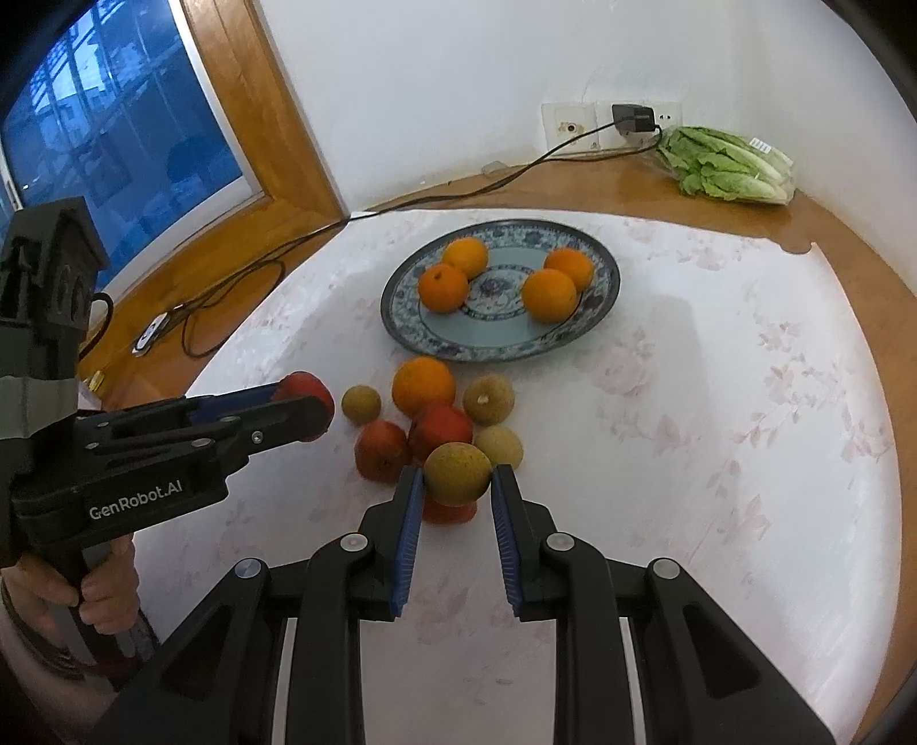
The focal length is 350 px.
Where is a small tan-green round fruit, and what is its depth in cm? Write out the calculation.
Pixel: (457, 469)
Opposite edges: (457, 442), (457, 506)
Apparent size = 506 - 442 = 64 px
True size ≈ 2.2 cm
Distance from the camera = focal length * true size / apparent size = 350 * 2.2 / 64 = 12.0 cm
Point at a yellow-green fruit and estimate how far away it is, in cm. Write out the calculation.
Pixel: (498, 443)
Opposite edges: (485, 428), (518, 466)
Apparent size = sqrt((518 - 485)^2 + (466 - 428)^2) = 50 px
True size ≈ 2.4 cm
Distance from the camera = focal length * true size / apparent size = 350 * 2.4 / 50 = 16.8 cm
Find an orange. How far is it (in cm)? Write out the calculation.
Pixel: (549, 293)
Opposite edges: (533, 273), (566, 318)
Apparent size = sqrt((566 - 533)^2 + (318 - 273)^2) = 56 px
True size ≈ 3.5 cm
Distance from the camera = focal length * true size / apparent size = 350 * 3.5 / 56 = 21.9 cm
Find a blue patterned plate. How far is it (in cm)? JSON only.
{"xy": [492, 329], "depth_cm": 23.3}
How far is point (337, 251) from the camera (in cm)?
38.4
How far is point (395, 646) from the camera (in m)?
0.129
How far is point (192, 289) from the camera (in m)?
0.489
